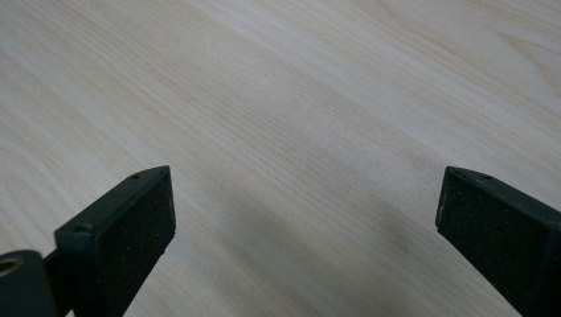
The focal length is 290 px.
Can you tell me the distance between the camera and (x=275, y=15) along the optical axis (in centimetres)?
14.8

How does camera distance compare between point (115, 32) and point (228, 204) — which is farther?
point (115, 32)

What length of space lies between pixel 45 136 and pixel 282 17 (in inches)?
5.18

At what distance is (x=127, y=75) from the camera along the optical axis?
146 mm

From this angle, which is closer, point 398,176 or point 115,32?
point 398,176

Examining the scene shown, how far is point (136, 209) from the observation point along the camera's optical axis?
2.71 inches

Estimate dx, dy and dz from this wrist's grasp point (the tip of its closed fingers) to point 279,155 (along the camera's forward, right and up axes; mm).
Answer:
(15, -9, 8)

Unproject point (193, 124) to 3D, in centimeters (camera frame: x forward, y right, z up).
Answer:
(13.5, -4.0, 1.6)

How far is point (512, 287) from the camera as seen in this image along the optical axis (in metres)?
0.067

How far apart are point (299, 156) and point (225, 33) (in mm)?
76

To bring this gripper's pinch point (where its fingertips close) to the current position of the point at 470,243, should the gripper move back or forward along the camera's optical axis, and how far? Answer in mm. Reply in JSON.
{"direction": "back", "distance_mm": 33}

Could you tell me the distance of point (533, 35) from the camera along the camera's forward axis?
132mm

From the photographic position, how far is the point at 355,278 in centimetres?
11.2

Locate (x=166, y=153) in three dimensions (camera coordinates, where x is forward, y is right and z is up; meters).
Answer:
(0.132, -0.052, 0.002)

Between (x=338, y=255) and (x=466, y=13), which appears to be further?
(x=466, y=13)

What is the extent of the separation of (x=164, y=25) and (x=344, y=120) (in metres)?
0.108

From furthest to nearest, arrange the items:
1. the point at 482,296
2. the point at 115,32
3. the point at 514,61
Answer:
the point at 115,32 > the point at 514,61 > the point at 482,296

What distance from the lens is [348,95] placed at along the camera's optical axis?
13.3 cm

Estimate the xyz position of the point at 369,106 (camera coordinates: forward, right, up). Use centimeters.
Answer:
(13.0, 4.1, 2.4)

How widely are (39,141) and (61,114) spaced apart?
1.7 cm

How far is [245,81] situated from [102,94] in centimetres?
7.3

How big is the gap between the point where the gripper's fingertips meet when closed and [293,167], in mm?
14

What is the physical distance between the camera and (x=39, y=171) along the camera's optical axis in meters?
0.135

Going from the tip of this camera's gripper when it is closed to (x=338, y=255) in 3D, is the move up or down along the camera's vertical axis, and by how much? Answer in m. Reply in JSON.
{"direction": "down", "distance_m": 0.032}

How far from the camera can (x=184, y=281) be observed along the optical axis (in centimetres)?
11.6

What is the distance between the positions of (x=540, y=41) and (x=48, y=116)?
237mm

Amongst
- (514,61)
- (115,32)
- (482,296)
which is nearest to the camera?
(482,296)
